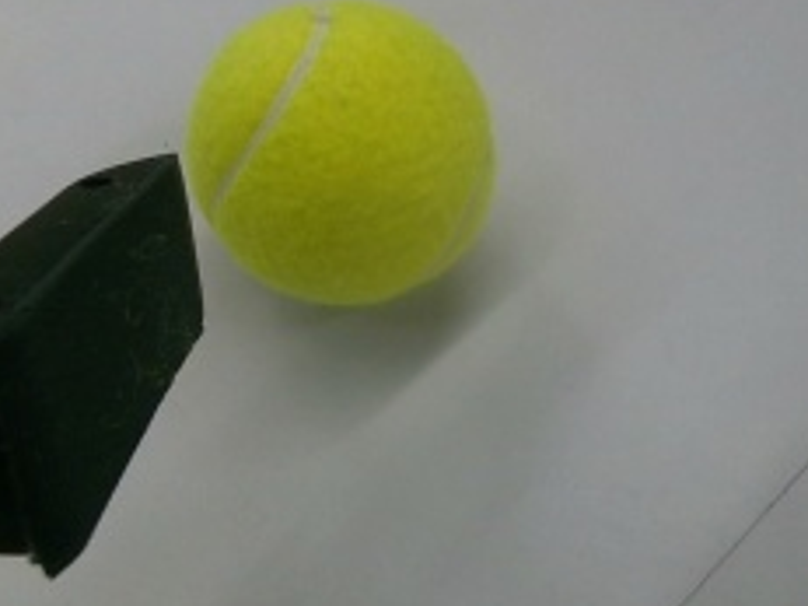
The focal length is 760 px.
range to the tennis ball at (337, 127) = 5 inches
